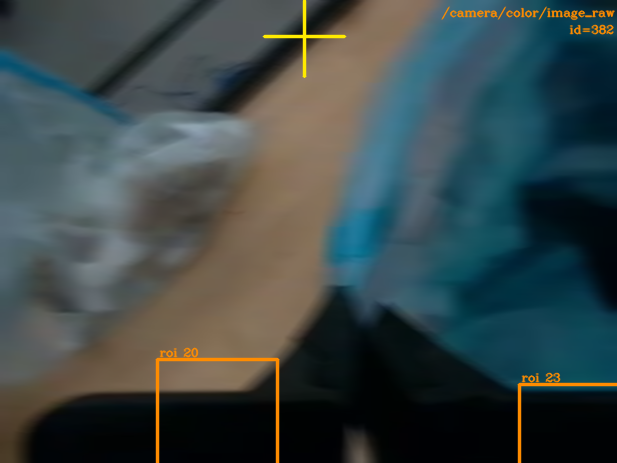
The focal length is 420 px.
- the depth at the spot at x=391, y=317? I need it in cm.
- 8.6 centimeters
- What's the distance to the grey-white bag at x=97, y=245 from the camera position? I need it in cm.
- 36.5 centimeters
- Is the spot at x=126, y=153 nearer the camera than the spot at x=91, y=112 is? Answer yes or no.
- yes
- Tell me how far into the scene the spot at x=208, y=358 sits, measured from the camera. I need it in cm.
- 39.9 centimeters
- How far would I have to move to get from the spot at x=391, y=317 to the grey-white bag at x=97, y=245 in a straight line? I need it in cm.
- 34.4 centimeters
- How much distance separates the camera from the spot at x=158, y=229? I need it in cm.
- 38.3 centimeters
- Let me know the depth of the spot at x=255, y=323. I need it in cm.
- 40.6 centimeters
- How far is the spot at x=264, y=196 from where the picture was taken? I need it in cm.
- 44.5 centimeters
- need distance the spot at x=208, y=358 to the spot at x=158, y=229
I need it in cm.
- 13.1 centimeters
